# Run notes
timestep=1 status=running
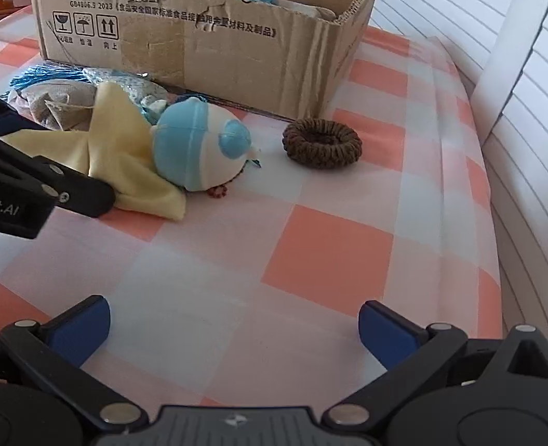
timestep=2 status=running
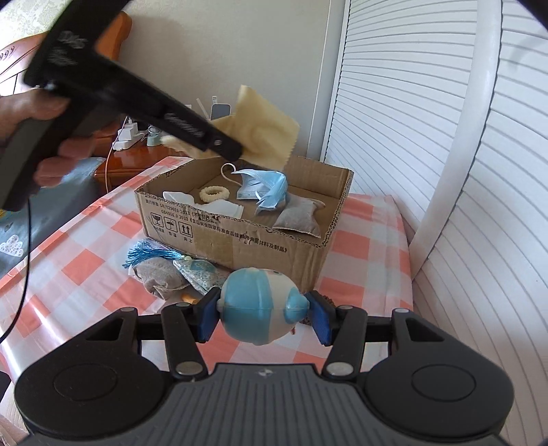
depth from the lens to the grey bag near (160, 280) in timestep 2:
26.1 centimetres
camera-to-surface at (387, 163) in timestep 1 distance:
24.5 centimetres
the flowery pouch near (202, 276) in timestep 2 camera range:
26.9 centimetres
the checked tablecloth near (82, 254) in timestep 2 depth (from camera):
31.3 centimetres
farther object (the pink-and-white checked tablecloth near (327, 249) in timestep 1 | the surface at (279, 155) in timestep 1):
the surface at (279, 155) in timestep 1
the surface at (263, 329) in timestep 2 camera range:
11.5 centimetres
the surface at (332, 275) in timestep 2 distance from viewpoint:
32.1 centimetres
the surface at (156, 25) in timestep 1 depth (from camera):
23.0 centimetres
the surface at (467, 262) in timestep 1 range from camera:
19.8 centimetres
